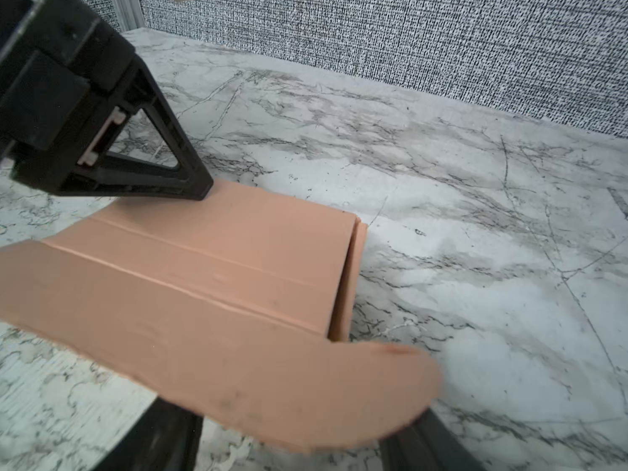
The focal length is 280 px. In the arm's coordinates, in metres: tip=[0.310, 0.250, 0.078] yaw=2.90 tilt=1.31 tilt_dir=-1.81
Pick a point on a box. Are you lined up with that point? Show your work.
Box: at (200, 296)
Going straight down, the gripper lands at: (287, 429)
Error right in the image ~ -0.036 m
Error up in the image ~ 0.029 m
Image right, in the arm's axes = (cos(yaw), sin(yaw)) = (cos(2.90), sin(2.90)) = (-0.971, 0.239)
Image up, in the arm's axes = (-sin(yaw), cos(yaw)) = (-0.239, -0.971)
Move = error right * image right + error up * image up = -0.036 * (-0.971, 0.239) + 0.029 * (-0.239, -0.971) = (0.028, -0.037) m
New position = tip + move = (0.310, 0.250) + (0.028, -0.037) = (0.338, 0.213) m
Length of the move = sqrt(0.028**2 + (-0.037)**2) = 0.046 m
Lined up (within 0.02 m)? 0.046 >= 0.02, so no
